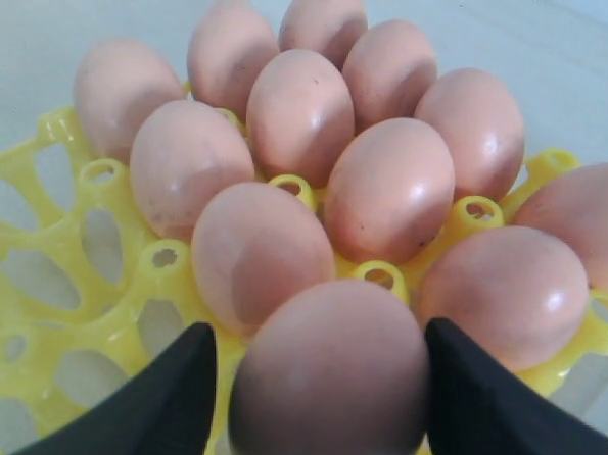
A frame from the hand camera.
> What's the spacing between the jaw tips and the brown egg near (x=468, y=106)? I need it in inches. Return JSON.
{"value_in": 4.5}
